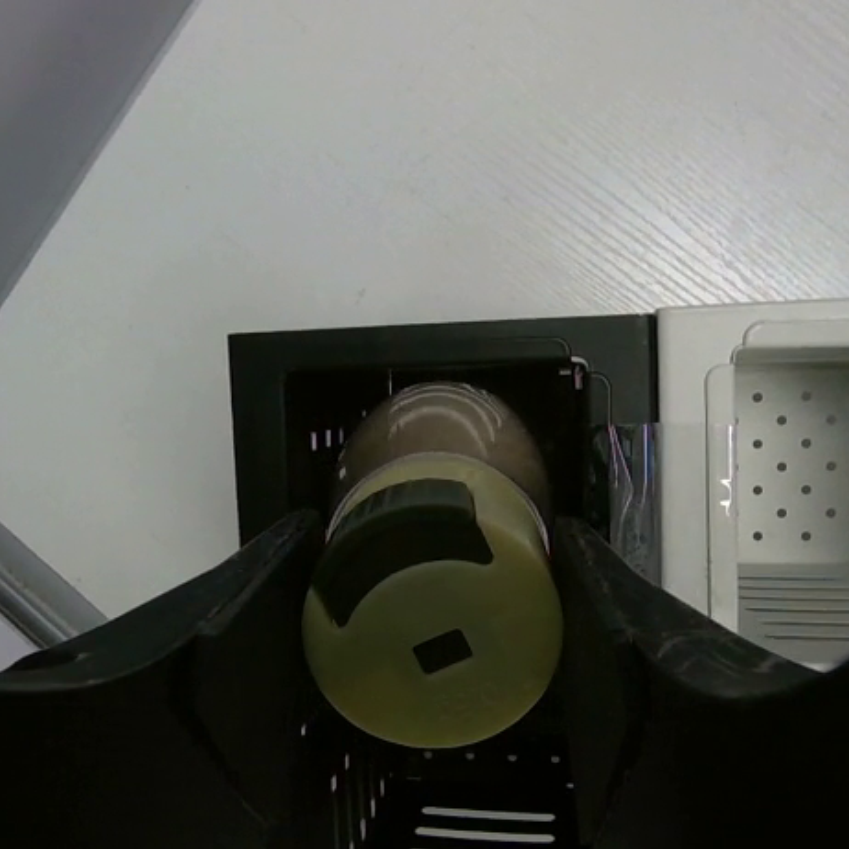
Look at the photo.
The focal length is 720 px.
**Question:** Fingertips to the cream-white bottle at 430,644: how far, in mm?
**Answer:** It's 33 millimetres.

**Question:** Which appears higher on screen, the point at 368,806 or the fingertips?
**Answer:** In the shot, the fingertips appear higher than the point at 368,806.

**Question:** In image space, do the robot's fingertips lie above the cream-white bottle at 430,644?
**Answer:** Yes.

